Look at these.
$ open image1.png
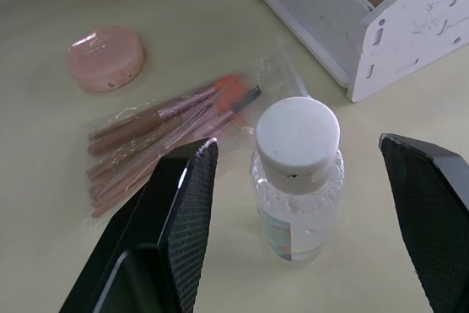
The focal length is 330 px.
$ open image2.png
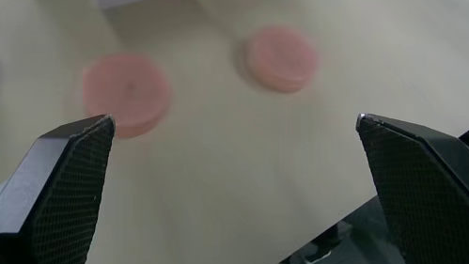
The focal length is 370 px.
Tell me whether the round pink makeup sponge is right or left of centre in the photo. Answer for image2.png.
left

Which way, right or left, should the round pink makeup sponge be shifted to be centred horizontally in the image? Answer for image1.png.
right

